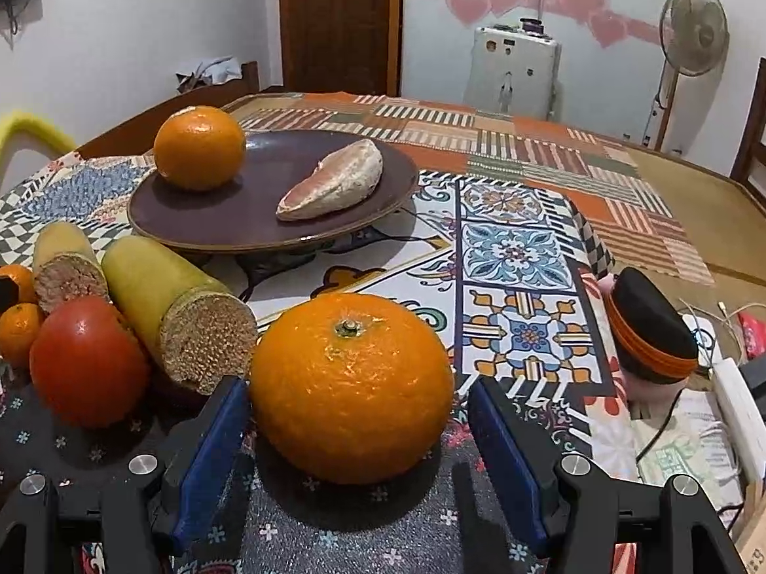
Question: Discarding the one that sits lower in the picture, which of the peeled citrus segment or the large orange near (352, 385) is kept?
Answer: The peeled citrus segment

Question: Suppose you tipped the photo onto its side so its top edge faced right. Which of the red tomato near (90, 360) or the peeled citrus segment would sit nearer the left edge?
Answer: The red tomato

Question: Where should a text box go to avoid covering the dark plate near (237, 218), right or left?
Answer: Right

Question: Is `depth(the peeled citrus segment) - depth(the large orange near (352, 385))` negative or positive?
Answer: Positive

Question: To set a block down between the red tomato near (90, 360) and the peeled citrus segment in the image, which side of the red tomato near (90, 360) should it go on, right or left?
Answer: Right

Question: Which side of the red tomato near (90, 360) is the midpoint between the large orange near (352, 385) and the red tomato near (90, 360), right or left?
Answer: Right

